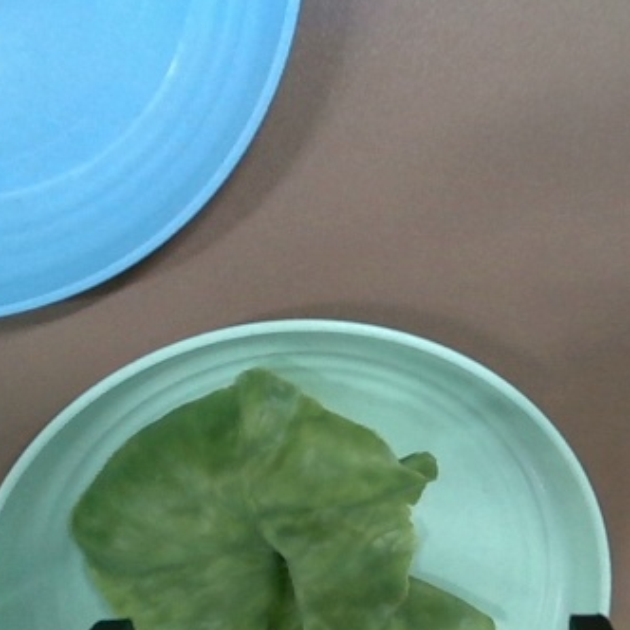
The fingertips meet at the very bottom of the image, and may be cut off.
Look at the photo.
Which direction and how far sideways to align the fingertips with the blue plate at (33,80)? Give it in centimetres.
left 8.9 cm
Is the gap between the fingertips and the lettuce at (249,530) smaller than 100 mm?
yes
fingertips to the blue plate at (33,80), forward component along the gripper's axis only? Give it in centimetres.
4.9 cm
